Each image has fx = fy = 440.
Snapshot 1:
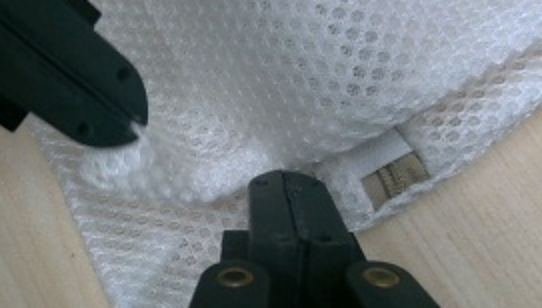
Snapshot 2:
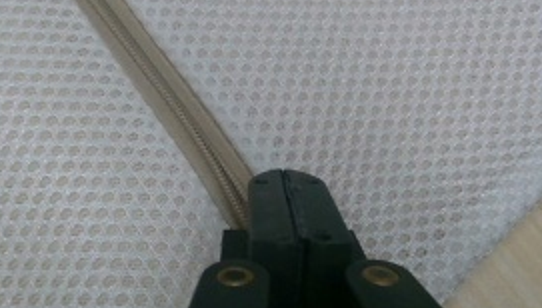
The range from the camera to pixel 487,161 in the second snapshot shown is 0.118 metres.
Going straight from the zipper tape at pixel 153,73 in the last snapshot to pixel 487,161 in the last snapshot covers 0.093 metres.
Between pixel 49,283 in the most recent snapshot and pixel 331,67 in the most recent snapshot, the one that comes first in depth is pixel 49,283 in the most recent snapshot.
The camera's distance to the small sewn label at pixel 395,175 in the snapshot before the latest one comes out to 0.110 metres.
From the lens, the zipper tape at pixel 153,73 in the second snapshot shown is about 0.121 metres away.
